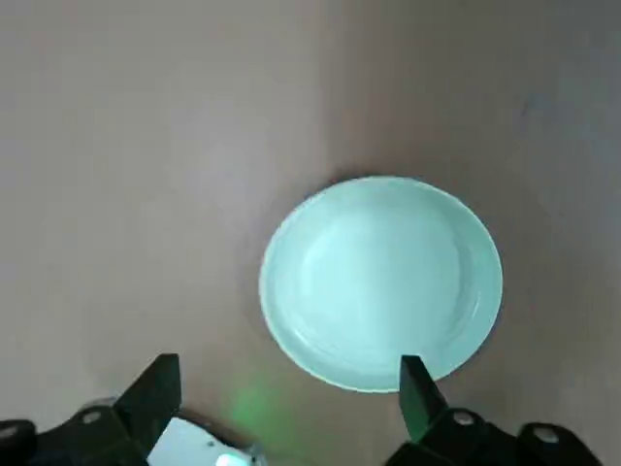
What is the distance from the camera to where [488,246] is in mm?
287

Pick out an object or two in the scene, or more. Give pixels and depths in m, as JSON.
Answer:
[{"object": "green plate", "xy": [381, 282], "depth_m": 0.321}]

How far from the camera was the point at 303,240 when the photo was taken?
30.8 cm

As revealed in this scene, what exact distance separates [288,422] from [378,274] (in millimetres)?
192

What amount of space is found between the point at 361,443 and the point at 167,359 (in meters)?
0.323

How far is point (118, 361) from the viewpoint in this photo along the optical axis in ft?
1.246

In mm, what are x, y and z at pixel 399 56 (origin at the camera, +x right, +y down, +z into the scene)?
(63, -132, 272)

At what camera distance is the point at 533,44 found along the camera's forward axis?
0.260 m

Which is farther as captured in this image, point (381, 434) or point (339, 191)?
point (381, 434)

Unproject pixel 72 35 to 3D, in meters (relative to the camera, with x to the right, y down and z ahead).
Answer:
(-0.183, -0.155, 0.285)

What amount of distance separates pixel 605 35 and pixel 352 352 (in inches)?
12.01

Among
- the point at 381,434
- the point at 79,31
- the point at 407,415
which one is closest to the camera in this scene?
the point at 407,415

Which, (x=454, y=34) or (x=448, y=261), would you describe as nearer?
(x=454, y=34)

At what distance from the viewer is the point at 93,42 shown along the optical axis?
28.6 centimetres

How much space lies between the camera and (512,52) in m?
0.264

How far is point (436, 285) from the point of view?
1.038 ft

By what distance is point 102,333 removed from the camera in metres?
0.370

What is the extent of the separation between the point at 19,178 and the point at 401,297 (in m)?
0.347
